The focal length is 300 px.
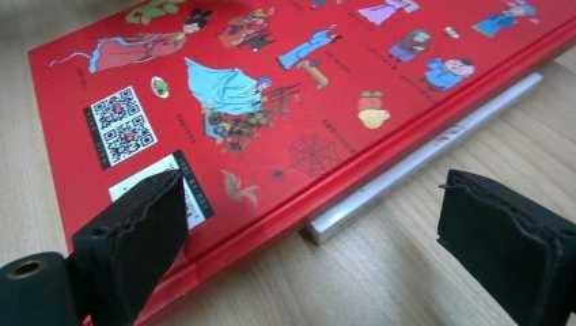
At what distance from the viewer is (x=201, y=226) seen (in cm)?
10.2

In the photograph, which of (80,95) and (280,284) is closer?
(280,284)

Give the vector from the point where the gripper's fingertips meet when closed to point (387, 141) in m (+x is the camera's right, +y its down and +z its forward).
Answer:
(0.030, -0.017, 0.000)

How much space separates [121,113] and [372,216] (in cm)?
12.1

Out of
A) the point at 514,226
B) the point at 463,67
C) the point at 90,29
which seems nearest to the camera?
the point at 514,226

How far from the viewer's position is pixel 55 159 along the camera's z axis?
0.124 m

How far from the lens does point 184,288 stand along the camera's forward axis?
84mm

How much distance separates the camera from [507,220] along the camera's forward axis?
0.216 ft

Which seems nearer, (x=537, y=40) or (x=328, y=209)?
(x=328, y=209)

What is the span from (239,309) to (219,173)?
0.175 ft

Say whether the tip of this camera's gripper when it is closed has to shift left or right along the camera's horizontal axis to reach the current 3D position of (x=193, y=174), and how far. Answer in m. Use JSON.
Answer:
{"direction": "left", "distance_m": 0.045}

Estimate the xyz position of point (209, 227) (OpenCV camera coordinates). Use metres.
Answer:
(-0.026, 0.022, 0.101)

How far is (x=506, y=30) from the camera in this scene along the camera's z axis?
0.135m

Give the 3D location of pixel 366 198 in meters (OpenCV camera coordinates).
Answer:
(0.031, 0.014, 0.113)

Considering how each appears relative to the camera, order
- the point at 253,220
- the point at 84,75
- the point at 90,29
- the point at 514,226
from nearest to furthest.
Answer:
the point at 514,226, the point at 253,220, the point at 84,75, the point at 90,29

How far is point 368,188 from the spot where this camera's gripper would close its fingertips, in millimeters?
23

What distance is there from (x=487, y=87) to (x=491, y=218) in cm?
7.5

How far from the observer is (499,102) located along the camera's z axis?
129mm

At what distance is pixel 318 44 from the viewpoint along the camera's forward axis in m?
0.142

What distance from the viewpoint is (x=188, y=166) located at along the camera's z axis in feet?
0.377

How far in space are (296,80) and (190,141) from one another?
5.3 centimetres

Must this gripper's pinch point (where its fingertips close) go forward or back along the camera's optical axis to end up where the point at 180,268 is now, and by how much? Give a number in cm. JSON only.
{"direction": "back", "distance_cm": 2.4}

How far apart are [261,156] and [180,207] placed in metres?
0.040

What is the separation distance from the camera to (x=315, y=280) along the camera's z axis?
0.381 feet

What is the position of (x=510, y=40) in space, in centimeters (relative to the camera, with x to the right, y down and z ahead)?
(10.1, -5.6, 13.1)

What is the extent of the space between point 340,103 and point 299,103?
17mm

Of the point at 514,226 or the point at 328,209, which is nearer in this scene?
the point at 514,226
